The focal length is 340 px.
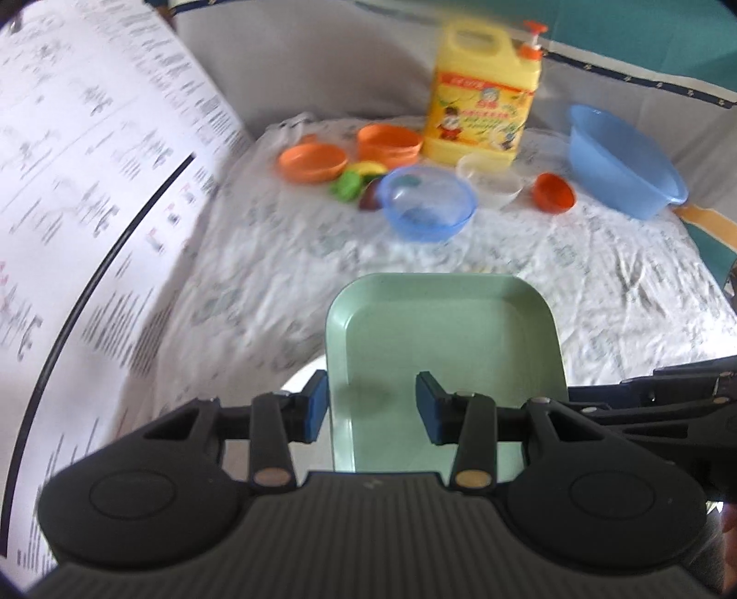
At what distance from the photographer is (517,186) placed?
422 mm

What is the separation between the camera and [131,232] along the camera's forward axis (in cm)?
30.5

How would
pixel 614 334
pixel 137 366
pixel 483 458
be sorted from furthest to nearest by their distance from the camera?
pixel 614 334, pixel 137 366, pixel 483 458

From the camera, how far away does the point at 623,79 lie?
43.2 centimetres

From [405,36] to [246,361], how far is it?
0.561m

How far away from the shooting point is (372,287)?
0.582 ft

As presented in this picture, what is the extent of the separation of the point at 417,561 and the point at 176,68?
0.673 metres

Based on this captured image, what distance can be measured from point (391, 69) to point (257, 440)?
0.619m

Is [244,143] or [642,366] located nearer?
[642,366]

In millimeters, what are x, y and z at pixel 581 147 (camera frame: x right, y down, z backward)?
(352, -249, -458)

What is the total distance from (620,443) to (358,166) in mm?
420

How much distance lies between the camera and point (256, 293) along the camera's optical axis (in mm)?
314

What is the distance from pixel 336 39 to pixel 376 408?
59.3 cm

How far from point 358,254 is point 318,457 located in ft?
0.679

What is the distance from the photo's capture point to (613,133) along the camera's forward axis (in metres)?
0.522

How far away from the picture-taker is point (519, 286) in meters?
0.192

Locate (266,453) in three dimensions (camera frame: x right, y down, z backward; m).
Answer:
(-0.023, 0.035, -0.068)

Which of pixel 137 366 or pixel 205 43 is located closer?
pixel 137 366

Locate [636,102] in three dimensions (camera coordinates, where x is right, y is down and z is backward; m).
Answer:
(0.549, -0.400, -0.461)

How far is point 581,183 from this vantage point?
0.501 metres

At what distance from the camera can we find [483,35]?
353 millimetres

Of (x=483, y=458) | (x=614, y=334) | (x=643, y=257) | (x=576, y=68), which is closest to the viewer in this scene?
(x=483, y=458)

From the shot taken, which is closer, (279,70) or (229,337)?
(229,337)
